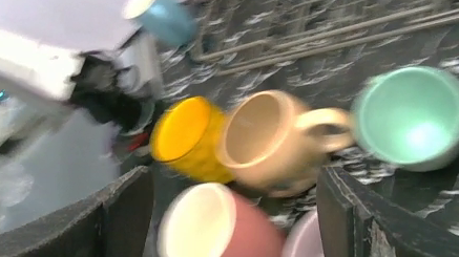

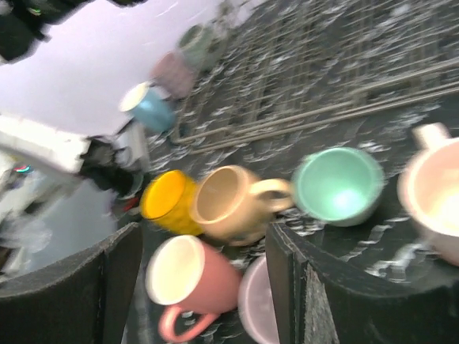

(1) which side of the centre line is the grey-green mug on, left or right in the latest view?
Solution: right
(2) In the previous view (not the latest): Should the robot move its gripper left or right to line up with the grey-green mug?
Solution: right
